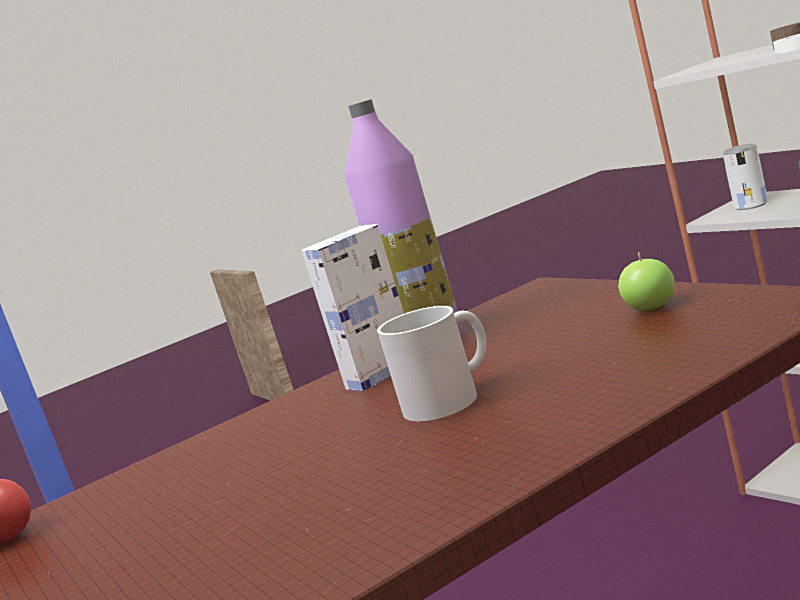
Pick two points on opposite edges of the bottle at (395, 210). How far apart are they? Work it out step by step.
Actual size ≈ 8.5 cm
Edge pixels: (358, 221), (425, 202)
Apparent size = sqrt((425 - 358)^2 + (221 - 202)^2) = 70 px
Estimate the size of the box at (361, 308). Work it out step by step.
Actual size ≈ 17.7 cm
Edge pixels: (338, 235), (384, 379)
Apparent size = sqrt((384 - 338)^2 + (379 - 235)^2) = 151 px
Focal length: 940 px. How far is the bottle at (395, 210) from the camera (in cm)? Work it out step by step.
Depth = focal length * actual size / apparent size = 940 * 8.5 / 70 = 114.1 cm
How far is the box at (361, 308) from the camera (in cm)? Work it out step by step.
Depth = focal length * actual size / apparent size = 940 * 17.7 / 151 = 110.2 cm
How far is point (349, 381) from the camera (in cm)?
109.4
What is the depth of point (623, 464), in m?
0.77
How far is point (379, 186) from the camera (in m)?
1.12
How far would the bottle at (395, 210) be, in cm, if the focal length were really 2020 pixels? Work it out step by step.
Depth = focal length * actual size / apparent size = 2020 * 8.5 / 70 = 245.3 cm
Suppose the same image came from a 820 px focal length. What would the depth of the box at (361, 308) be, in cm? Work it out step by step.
Depth = focal length * actual size / apparent size = 820 * 17.7 / 151 = 96.1 cm
